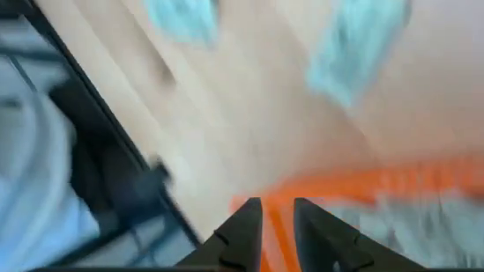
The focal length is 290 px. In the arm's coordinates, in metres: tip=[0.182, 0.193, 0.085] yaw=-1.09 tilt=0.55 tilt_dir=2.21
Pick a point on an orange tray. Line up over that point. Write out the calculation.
Orange tray: at (482, 176)
Spot straight below the gripper: (338, 138)
Gap right in the picture ~ 0.075 m
Gap up in the picture ~ -0.006 m
Picture right, in the arm's axes = (cos(yaw), sin(yaw)) = (cos(-1.09), sin(-1.09)) = (0.462, -0.887)
Picture up, in the arm's axes = (-sin(yaw), cos(yaw)) = (0.887, 0.462)
Move = gap right * picture right + gap up * picture up = 0.075 * (0.462, -0.887) + (-0.006) * (0.887, 0.462) = (0.029, -0.069) m
Target = tip + move = (0.182, 0.193) + (0.029, -0.069) = (0.211, 0.124) m
Distance to move = sqrt(0.029**2 + (-0.069)**2) = 0.075 m
Lined up already (within 0.02 m)? 0.075 >= 0.02, so no
